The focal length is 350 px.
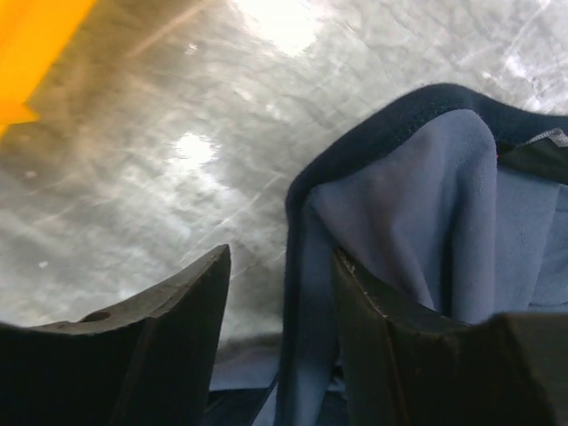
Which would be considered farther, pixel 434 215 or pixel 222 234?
pixel 222 234

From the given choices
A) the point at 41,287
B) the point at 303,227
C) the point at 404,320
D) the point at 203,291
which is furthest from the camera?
the point at 41,287

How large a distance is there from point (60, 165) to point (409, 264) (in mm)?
150

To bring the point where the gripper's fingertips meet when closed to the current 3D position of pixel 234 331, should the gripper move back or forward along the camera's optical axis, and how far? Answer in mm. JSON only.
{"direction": "forward", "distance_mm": 29}

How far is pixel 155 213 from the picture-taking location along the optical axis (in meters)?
0.16

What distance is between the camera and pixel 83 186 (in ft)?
0.50

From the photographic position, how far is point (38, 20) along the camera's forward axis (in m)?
0.11

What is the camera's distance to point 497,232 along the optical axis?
0.465 feet

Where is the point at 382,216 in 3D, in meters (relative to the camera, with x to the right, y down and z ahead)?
(0.033, 0.002, 0.127)

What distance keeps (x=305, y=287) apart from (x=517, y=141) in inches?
3.98

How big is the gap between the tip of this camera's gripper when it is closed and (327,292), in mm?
27

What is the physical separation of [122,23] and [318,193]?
0.10 m

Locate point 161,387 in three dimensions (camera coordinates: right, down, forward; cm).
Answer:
(-2.8, 3.8, 7.4)

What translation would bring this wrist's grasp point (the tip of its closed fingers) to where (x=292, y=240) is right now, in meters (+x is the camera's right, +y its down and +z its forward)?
(0.006, -0.006, 0.003)

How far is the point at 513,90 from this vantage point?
14.1 centimetres

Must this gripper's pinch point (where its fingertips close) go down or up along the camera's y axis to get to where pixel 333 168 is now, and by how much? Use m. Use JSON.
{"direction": "up", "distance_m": 0.036}

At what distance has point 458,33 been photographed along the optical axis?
134 mm

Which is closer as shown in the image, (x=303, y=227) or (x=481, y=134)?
(x=481, y=134)

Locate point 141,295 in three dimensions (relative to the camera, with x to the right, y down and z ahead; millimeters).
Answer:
(-40, 22, 92)

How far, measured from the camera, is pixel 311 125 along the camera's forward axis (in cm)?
14.5

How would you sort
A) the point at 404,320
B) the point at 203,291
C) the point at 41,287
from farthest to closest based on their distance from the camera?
1. the point at 41,287
2. the point at 203,291
3. the point at 404,320

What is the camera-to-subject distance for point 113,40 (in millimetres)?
134

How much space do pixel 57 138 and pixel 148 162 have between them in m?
0.04

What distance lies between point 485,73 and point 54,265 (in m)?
0.21

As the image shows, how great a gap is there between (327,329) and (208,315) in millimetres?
63

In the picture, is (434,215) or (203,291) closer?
(203,291)

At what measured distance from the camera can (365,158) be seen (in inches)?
5.20
